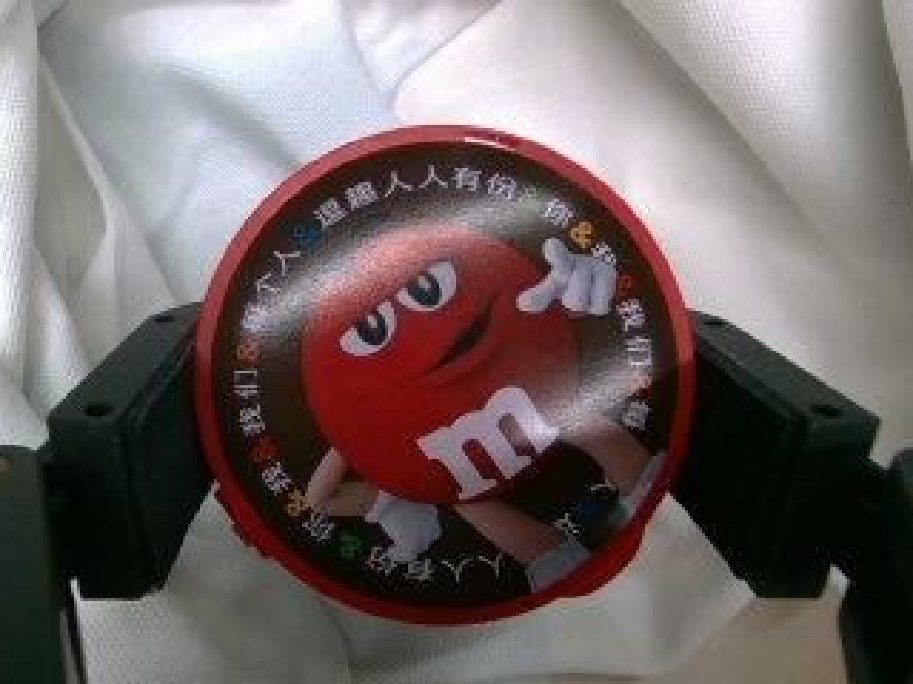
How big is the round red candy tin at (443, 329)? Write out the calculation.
Actual span ≈ 5.6 cm
Opposite edges: (443, 126), (443, 622)
Apparent span = 622 - 126 = 496 px
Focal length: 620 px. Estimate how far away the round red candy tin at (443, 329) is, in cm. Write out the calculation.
Depth = focal length · actual span / apparent span = 620 · 5.6 / 496 = 7.0 cm
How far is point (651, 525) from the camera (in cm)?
14.4
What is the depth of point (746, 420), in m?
0.076
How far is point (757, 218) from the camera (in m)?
0.146
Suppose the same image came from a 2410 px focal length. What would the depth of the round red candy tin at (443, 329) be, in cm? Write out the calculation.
Depth = focal length · actual span / apparent span = 2410 · 5.6 / 496 = 27.2 cm
